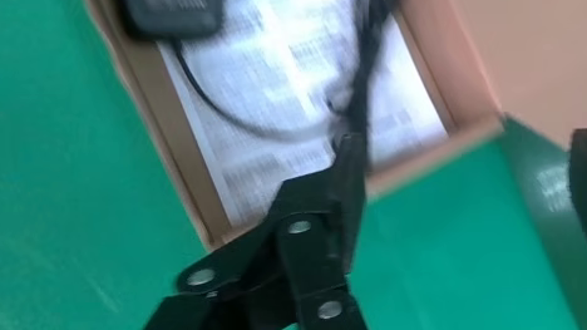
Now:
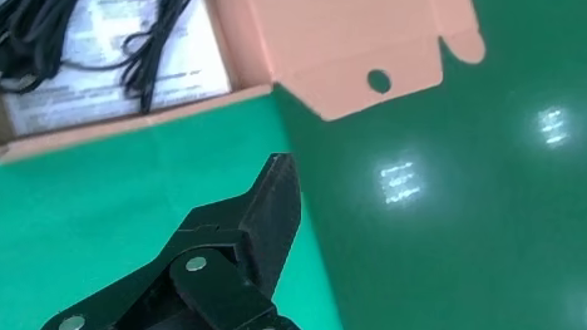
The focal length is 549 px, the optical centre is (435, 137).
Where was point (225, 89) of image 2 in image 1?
[442, 137]
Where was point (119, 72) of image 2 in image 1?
[325, 132]
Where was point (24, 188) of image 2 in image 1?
hidden
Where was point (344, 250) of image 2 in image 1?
out of view
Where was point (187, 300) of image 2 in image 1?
on the gripper
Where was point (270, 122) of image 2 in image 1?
[494, 163]
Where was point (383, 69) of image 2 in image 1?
out of view
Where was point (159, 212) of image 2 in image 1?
[390, 294]
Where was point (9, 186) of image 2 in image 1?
hidden
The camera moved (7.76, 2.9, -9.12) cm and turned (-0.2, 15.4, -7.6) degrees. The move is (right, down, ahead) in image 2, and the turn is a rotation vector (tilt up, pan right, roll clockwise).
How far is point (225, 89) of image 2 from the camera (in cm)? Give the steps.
Match in image 1: (442, 137)
Lens distortion: small
Corrected for the turn = (442, 137) rotated by (0.2, -15.4, 7.6) degrees = (292, 126)
Disparity in x = 292 - 225 = 67 px
Pixels from centre = 292 - 435 = -143 px
Depth = (focal length · move right - pixels from centre · move ahead) / disparity = (549 · 7.76 - (-143) · (-9.12)) / 67 = (4260.24 - 1304.16) / 67 = 2956.08 / 67 = 44.1 cm
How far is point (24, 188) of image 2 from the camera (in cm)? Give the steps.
Match in image 1: hidden, so can't triangulate
Estimated depth ≈ 35.3 cm
